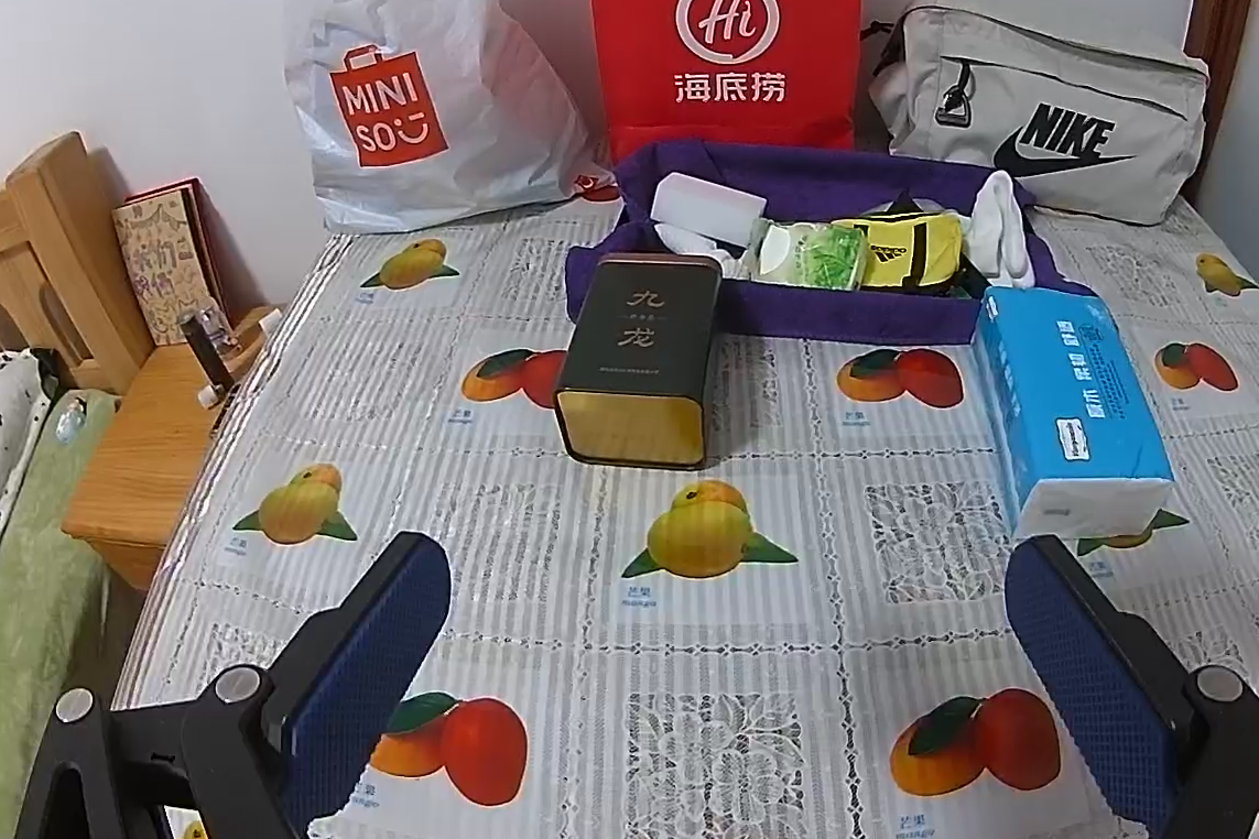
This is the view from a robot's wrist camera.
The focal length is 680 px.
Question: Dragging both straight at the camera, does the blue tissue pack reach it after the white block at pixel column 703, row 205?
Answer: no

Question: Starting at the blue tissue pack and applying the offset to the white block at pixel column 703, row 205 twice, on which side of the white block at pixel column 703, row 205 do you land, left or right?
Answer: left

